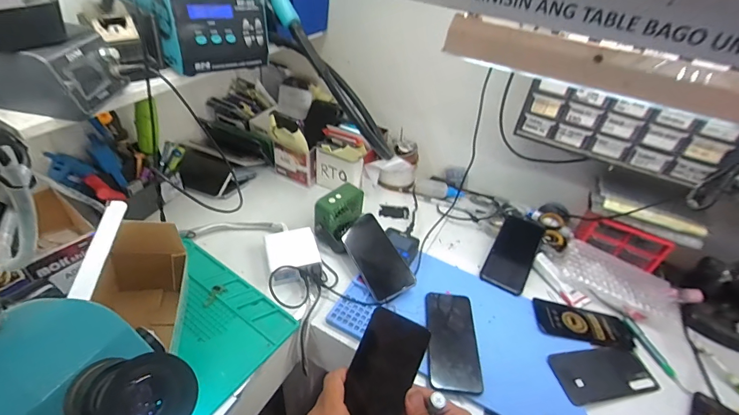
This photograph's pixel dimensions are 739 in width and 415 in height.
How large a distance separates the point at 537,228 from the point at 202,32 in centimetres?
66.9

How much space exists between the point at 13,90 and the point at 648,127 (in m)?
0.82

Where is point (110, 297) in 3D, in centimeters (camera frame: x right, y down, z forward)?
(-38.0, 13.2, 54.2)

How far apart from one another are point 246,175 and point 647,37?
0.72m

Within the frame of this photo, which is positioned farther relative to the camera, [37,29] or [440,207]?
[440,207]

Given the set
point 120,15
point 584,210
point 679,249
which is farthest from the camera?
point 584,210

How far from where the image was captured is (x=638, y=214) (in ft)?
2.06

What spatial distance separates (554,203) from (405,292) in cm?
39.5

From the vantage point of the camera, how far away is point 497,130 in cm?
71.8

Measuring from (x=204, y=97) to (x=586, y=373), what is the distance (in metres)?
0.91

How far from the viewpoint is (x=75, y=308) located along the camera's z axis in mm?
258

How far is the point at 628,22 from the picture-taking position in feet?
1.17

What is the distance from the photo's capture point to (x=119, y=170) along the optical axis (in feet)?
2.15

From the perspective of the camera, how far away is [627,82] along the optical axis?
385mm

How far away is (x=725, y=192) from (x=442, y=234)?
442 mm

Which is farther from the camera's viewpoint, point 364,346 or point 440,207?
point 440,207

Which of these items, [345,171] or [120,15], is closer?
[120,15]

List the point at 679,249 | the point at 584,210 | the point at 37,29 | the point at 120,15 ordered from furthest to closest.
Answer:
the point at 584,210, the point at 679,249, the point at 120,15, the point at 37,29

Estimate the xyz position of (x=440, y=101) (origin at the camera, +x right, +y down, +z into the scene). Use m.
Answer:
(0.141, -0.209, 0.729)

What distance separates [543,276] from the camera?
69.0 centimetres

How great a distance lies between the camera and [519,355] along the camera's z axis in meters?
0.56

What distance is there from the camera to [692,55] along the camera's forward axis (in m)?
0.36

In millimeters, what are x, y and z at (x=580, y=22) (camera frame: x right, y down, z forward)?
(215, -188, 375)
